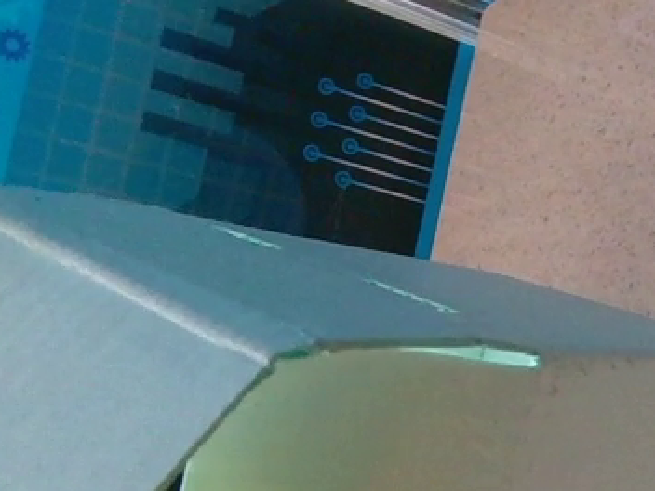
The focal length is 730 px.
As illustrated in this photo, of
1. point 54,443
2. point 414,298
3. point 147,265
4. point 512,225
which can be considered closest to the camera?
point 54,443

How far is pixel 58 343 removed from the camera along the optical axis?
3.35 inches

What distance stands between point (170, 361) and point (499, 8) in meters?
0.72

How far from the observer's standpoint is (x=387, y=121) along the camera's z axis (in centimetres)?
82.3

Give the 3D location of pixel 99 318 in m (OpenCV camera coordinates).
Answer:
(-0.025, 0.008, 0.085)

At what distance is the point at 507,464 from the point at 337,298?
36 millimetres

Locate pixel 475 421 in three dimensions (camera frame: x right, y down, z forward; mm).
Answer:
(21, 24, 98)

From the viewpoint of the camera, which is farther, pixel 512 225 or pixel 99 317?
pixel 512 225

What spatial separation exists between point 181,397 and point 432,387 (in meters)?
0.04

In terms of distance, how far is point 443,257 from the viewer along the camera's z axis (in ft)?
2.31

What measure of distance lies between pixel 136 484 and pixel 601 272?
1.379 ft

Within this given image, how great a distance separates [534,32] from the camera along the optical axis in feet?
2.08

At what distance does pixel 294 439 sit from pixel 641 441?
0.289ft

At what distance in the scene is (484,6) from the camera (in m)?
0.81

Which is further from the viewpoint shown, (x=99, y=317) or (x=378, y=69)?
(x=378, y=69)

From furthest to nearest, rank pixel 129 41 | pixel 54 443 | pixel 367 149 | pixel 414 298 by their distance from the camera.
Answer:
pixel 367 149 → pixel 129 41 → pixel 414 298 → pixel 54 443

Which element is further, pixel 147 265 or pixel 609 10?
pixel 609 10

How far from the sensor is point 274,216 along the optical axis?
78.8 centimetres

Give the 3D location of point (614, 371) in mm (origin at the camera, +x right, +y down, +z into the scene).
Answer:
(50, 22, 120)

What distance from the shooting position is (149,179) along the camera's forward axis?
0.76 m

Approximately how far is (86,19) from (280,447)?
74.9cm

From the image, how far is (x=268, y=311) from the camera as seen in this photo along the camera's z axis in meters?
0.08

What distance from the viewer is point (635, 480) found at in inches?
5.66
